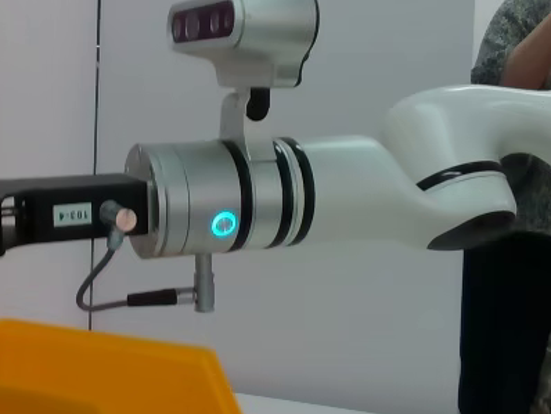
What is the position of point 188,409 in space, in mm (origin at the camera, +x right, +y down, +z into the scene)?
(-58, 136, 572)

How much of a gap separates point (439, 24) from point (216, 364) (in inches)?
17.99

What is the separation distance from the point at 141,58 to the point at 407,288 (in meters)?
0.379

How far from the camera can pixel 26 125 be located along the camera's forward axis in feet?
2.630

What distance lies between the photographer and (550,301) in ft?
4.124

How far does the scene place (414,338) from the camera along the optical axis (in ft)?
2.879

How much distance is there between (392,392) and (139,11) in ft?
1.608

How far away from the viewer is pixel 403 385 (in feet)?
2.892

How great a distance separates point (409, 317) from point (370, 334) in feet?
0.142

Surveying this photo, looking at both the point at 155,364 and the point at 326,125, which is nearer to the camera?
the point at 155,364

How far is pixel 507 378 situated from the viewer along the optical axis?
1.270m

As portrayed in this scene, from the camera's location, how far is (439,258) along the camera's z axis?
0.870 meters

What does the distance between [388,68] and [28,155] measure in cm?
37.3

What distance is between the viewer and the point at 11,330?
0.622 m

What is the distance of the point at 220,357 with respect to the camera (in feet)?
3.022

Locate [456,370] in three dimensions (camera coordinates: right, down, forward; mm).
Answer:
(179, 163, 872)

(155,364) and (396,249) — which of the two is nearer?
(155,364)

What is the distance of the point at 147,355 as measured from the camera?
582 millimetres

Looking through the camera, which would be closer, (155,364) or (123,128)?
(155,364)

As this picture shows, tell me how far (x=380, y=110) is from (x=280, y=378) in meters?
0.302

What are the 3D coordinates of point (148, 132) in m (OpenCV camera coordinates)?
(-0.141, -0.084, 0.930)
